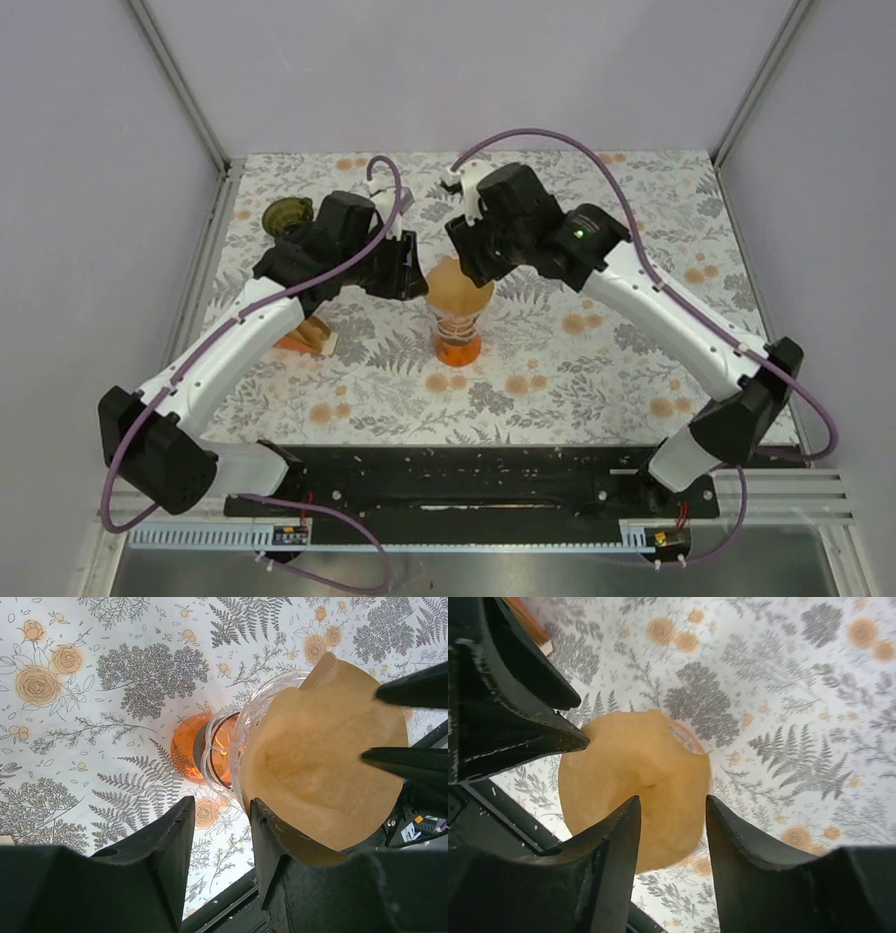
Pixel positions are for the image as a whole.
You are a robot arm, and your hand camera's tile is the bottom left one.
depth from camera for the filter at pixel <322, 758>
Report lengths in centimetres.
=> Approx. 19.5cm
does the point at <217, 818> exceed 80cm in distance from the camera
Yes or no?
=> No
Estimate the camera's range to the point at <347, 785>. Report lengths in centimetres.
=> Approx. 18.0cm
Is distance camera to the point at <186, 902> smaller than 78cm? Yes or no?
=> Yes
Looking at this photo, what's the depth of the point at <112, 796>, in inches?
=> Approx. 12.6in
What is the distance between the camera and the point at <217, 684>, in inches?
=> Approx. 14.0in
